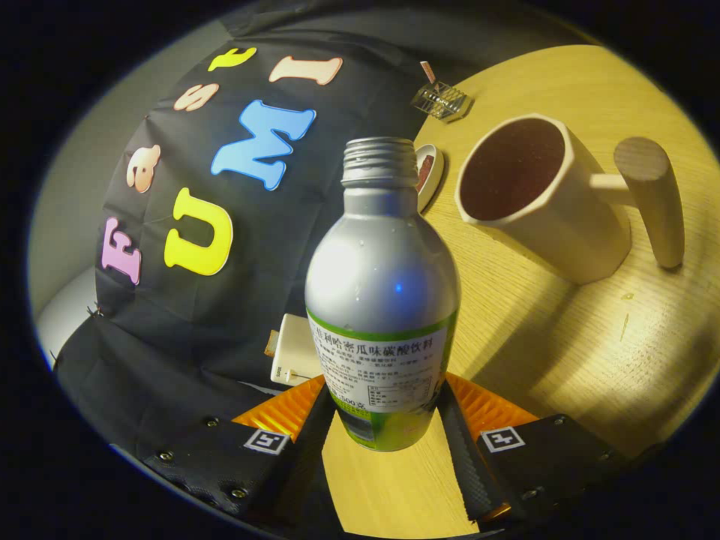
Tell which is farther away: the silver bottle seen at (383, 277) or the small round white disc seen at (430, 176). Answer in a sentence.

Comparing how far the silver bottle seen at (383, 277) and the small round white disc seen at (430, 176) are from the camera, the farther is the small round white disc.

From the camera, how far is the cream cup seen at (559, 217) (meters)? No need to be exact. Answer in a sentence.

From the viewpoint of this photo, the cream cup seen at (559, 217) is 0.08 m away.

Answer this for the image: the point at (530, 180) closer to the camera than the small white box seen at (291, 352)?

Yes

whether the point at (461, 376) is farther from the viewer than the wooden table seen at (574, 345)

Yes

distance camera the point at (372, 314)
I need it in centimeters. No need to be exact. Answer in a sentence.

In camera coordinates, the point at (372, 314) has a depth of 8 cm.

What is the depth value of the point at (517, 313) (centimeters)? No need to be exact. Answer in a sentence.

The camera sees the point at (517, 313) at a depth of 19 cm.

